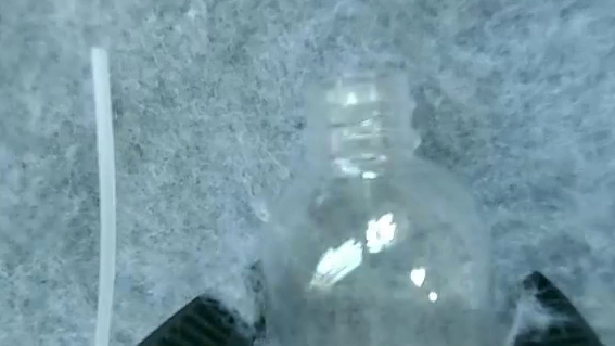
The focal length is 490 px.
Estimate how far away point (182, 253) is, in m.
0.119
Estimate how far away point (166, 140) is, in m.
0.110
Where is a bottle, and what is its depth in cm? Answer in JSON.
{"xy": [382, 324], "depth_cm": 10.9}
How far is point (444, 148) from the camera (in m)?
0.105
